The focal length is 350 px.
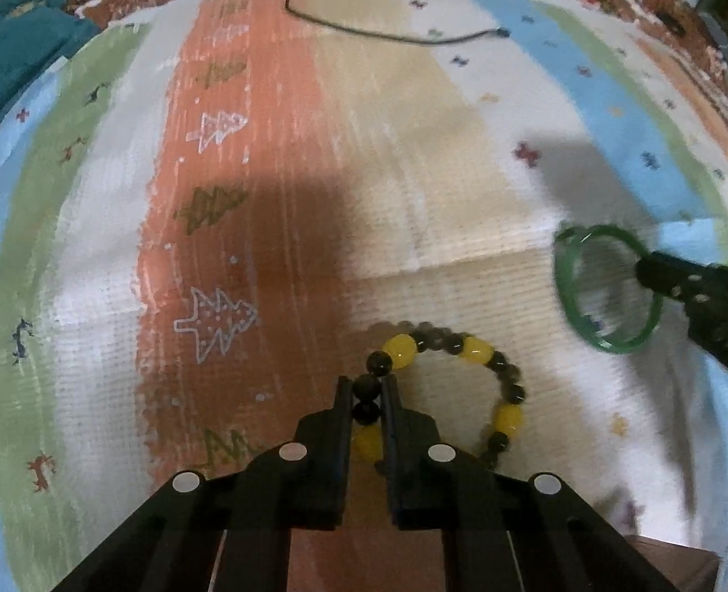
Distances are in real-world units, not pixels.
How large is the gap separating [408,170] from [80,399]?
0.717 ft

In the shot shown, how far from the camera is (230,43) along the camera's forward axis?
226mm

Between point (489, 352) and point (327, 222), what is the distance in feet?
0.329

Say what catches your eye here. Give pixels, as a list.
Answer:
- bangle (570, 304)

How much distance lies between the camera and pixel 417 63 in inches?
8.66

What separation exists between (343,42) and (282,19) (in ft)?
0.263

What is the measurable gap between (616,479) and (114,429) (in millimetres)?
258

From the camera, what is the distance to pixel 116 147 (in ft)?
0.604

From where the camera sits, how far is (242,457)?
0.128 metres

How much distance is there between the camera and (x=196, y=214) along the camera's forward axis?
167 mm

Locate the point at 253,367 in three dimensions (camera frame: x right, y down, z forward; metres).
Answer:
(-0.048, 0.031, 0.143)

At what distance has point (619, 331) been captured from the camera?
15.4 centimetres

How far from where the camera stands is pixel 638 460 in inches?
5.10

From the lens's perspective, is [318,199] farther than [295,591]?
Yes

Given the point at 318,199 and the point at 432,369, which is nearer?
the point at 432,369

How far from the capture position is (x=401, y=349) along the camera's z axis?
14.4 centimetres

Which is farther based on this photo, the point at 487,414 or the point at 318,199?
the point at 318,199

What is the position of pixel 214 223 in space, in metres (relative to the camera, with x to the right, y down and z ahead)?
(-0.078, -0.038, 0.165)
